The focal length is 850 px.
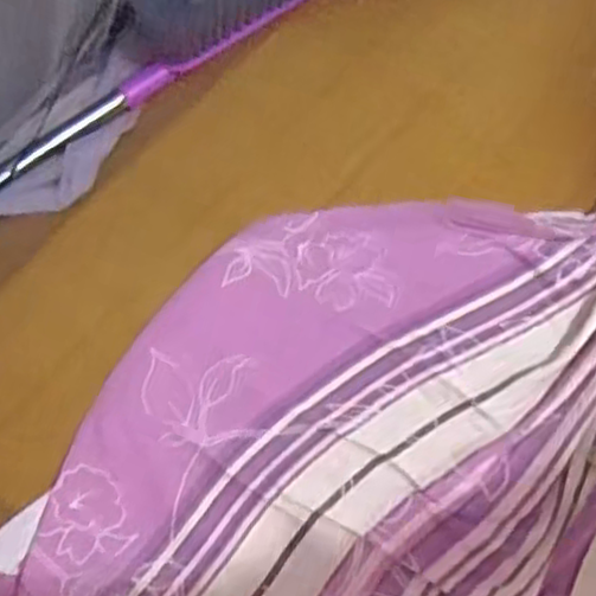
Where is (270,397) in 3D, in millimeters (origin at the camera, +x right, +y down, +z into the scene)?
(-25, 91, 762)

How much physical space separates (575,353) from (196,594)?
15.85 inches

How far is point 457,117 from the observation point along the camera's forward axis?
2.844 ft

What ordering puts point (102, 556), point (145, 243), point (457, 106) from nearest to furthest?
point (102, 556) < point (145, 243) < point (457, 106)

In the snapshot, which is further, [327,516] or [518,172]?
[518,172]

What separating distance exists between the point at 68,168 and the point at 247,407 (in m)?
0.275

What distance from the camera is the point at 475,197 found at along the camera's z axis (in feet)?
2.750

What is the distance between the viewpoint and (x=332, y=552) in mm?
718

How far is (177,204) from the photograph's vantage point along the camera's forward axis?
0.795 meters

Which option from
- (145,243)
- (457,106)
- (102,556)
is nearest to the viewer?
(102,556)

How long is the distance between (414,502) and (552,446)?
13.6cm

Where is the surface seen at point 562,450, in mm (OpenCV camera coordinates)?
(236, 137, 751)

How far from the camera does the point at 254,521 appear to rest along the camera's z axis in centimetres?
72.2

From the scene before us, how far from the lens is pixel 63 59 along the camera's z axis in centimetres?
79.2

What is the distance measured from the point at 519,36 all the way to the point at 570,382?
362 millimetres

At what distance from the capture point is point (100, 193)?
30.97 inches

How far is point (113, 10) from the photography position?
800mm

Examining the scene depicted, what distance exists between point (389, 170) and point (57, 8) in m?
0.341

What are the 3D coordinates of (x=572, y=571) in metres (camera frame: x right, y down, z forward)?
(0.238, 0.237, 0.720)

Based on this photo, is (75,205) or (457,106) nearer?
(75,205)

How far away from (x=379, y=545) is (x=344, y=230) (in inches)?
11.52

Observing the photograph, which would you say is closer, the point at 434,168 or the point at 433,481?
the point at 433,481

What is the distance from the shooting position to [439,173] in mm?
846
